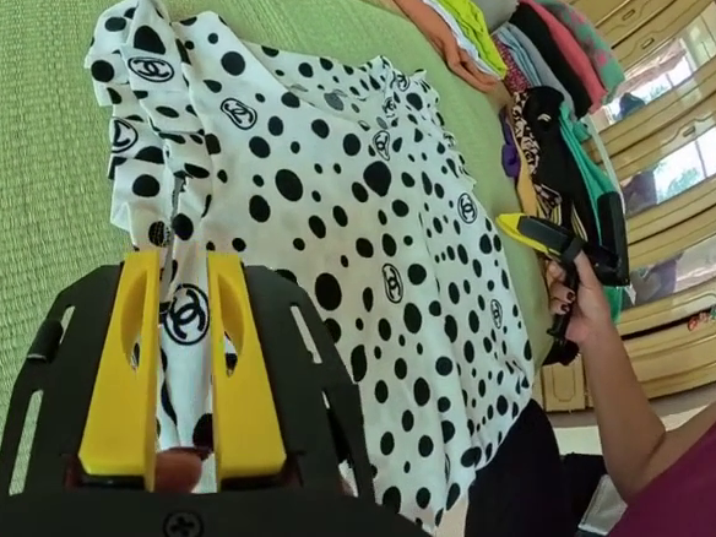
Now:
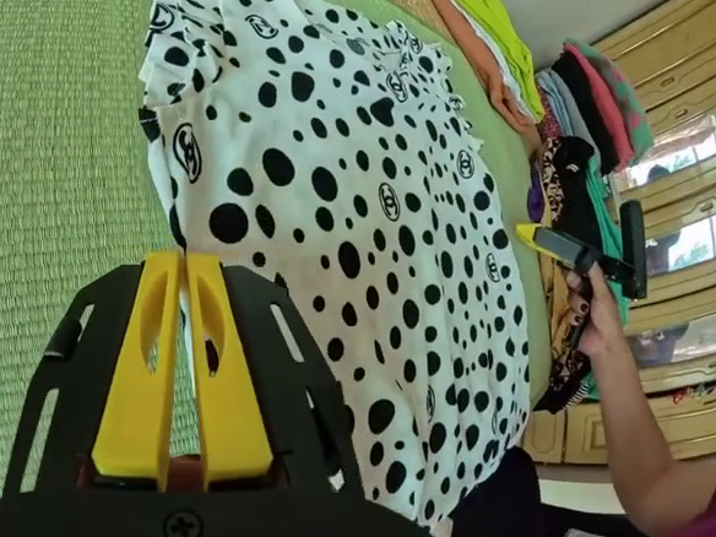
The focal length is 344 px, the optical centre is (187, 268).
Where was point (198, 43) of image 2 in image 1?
moved
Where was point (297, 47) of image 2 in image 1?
moved
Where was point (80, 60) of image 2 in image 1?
[5, 111]
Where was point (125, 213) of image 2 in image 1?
[62, 254]
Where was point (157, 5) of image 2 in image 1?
moved
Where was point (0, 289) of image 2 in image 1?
out of view
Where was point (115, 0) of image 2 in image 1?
[36, 43]
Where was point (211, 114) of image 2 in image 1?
moved
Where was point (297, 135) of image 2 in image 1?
moved
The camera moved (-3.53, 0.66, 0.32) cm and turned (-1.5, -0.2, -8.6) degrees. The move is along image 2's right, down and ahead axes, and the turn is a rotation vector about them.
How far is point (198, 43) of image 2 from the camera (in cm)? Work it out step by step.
Match in image 1: it moved, so can't triangulate
Depth ≈ 22.1 cm
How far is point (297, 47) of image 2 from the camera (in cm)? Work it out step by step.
Match in image 1: it moved, so can't triangulate
Depth ≈ 26.4 cm
